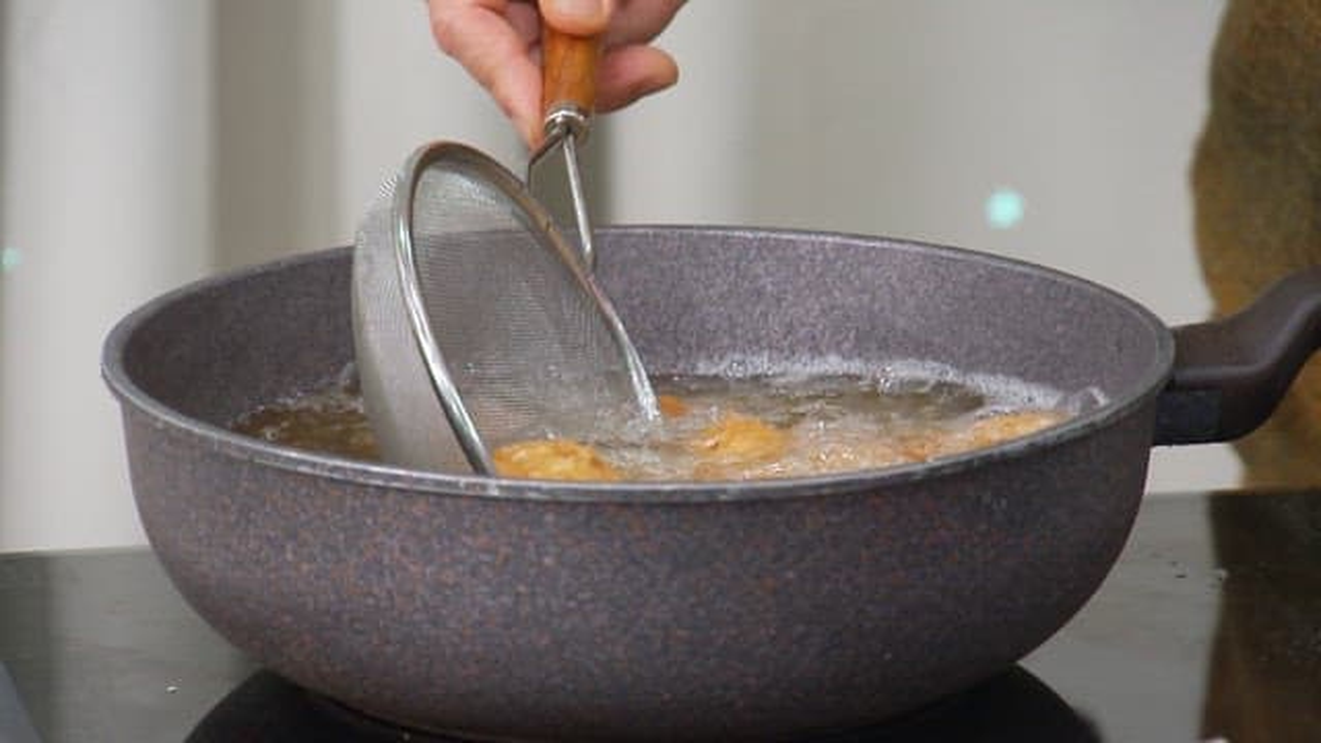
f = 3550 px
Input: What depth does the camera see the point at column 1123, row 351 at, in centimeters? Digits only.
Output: 102.5
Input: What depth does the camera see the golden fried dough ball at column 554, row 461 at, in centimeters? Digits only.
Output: 96.7
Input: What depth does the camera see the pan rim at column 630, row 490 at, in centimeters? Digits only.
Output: 83.3
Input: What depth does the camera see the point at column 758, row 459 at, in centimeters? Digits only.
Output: 102.5
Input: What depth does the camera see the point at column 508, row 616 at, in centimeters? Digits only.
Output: 85.3
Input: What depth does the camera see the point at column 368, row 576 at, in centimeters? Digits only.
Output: 85.9
